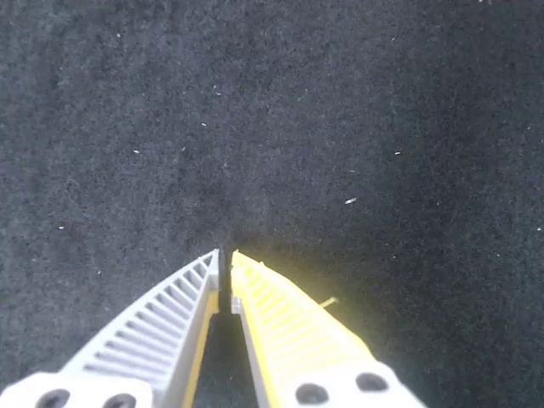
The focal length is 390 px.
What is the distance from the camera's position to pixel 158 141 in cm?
13.9

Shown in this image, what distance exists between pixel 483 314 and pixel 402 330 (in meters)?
0.030

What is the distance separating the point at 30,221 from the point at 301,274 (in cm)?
9.6

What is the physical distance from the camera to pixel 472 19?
0.487ft

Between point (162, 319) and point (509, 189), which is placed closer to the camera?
point (162, 319)

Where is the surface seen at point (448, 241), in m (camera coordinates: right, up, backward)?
(0.068, -0.016, -0.141)

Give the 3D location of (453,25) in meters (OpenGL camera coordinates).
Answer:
(0.073, 0.066, -0.148)

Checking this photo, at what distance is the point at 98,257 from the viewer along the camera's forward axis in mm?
134

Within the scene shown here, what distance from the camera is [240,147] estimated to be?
0.459ft

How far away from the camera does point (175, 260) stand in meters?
0.136

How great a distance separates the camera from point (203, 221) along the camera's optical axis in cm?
13.7

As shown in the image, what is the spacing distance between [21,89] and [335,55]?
113 mm

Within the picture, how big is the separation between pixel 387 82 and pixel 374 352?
0.098 meters

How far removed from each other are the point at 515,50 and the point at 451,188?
0.197ft

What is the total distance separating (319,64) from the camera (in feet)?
0.468

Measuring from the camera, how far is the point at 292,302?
0.324 feet

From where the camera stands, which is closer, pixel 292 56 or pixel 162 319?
pixel 162 319

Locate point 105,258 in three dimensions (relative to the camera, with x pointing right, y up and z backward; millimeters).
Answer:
(-54, -21, -134)

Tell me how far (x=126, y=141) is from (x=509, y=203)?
142 mm

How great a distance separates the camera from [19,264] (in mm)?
133
